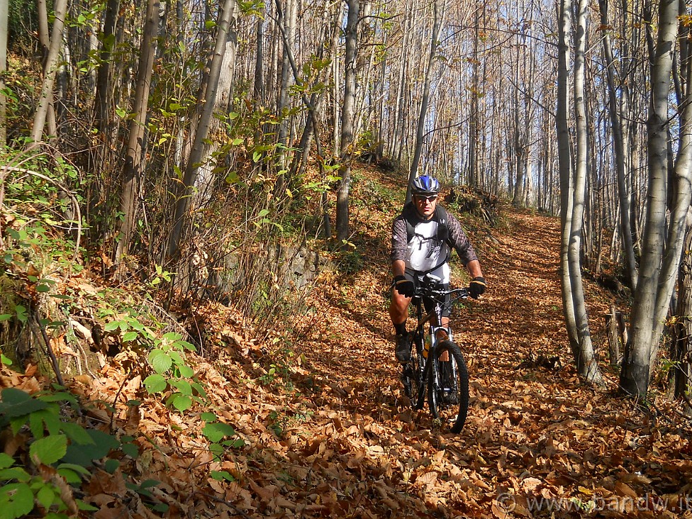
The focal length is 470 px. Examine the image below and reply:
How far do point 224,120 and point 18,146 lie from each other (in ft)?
6.47

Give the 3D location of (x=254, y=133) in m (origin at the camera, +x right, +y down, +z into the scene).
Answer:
(-0.96, -1.33, 4.92)

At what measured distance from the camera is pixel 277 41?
13.2m

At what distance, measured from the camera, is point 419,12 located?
2284cm

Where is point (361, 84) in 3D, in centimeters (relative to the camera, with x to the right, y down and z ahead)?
(42, -459, 1221)

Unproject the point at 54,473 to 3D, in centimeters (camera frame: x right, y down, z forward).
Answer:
(-111, 81, 177)

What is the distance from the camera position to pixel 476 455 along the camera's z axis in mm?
3952

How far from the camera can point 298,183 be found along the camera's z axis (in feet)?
18.1

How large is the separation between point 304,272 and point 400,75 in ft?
58.1

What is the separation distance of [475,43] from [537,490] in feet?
77.3

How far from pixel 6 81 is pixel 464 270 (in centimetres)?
1177

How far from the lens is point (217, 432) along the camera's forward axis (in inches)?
107

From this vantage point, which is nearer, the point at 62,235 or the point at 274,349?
the point at 62,235

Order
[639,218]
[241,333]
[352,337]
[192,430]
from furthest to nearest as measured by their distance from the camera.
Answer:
[639,218], [352,337], [241,333], [192,430]

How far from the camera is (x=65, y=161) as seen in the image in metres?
4.31

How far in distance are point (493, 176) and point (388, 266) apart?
23.1m

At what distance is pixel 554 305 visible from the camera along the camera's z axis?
494 inches

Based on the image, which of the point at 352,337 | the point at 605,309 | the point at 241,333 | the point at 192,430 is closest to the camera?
the point at 192,430

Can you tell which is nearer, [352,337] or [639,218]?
[352,337]

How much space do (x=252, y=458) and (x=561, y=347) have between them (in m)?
6.69

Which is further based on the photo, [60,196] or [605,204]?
[605,204]

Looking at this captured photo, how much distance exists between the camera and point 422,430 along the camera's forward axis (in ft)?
14.7

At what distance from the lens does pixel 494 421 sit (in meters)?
4.83
